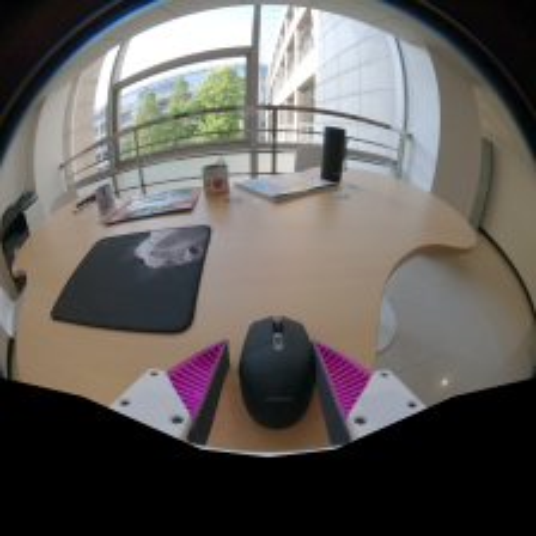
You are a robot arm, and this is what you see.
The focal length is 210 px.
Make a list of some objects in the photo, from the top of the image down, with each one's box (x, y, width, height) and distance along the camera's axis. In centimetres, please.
black speaker: [321, 127, 26, 55]; 62.0 cm
small can: [203, 163, 27, 33]; 51.0 cm
colorful magazine: [234, 172, 103, 29]; 56.8 cm
small can: [96, 184, 19, 31]; 52.5 cm
colorful magazine: [105, 187, 96, 38]; 52.8 cm
black mouse pad: [53, 225, 158, 108]; 27.3 cm

